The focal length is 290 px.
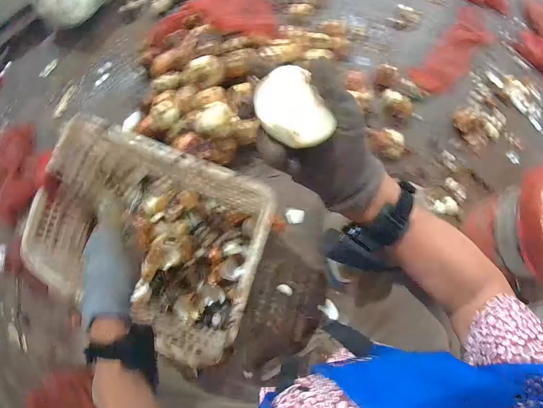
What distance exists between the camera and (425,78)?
889 millimetres

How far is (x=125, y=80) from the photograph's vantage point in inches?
35.55

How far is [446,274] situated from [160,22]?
3.779 feet

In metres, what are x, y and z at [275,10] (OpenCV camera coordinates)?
(-0.019, -0.719, 0.918)

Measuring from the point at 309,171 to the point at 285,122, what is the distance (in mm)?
63

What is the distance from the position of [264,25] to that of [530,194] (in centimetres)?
92.1

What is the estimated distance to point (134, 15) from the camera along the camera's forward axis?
92.9 centimetres

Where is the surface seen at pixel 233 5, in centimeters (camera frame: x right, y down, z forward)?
(-17.7, -70.3, 87.4)

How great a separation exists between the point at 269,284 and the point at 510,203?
2.249 feet

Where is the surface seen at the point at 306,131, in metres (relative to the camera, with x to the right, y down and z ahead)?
(0.027, -0.057, 0.224)

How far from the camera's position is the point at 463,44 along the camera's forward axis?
94.5 centimetres

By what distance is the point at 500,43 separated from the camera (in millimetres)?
957

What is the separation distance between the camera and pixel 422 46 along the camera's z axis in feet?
3.047

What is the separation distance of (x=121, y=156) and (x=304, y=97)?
25.64 inches

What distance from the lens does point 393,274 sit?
342 millimetres

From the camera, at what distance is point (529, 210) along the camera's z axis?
0.466 m

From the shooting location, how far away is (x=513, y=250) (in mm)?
540

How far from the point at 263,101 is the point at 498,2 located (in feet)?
5.823
